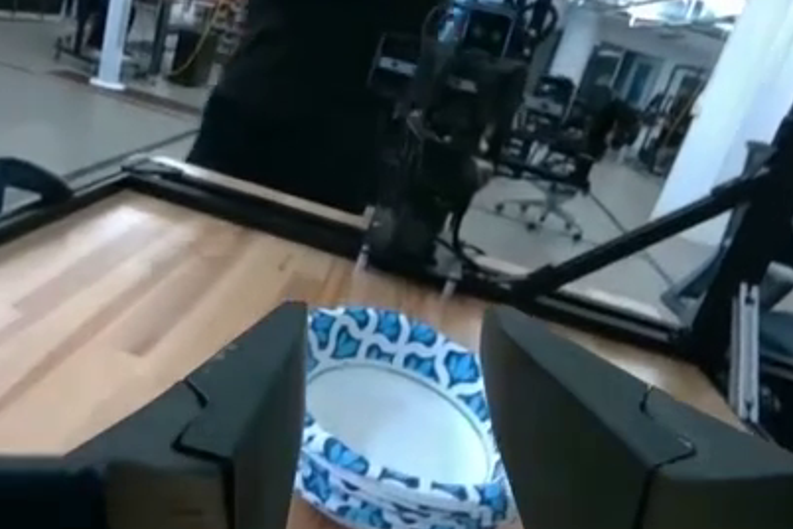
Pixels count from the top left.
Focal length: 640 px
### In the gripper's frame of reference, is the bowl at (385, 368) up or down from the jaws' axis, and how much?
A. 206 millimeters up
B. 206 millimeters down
B.

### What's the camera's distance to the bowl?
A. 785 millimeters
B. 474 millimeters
B.

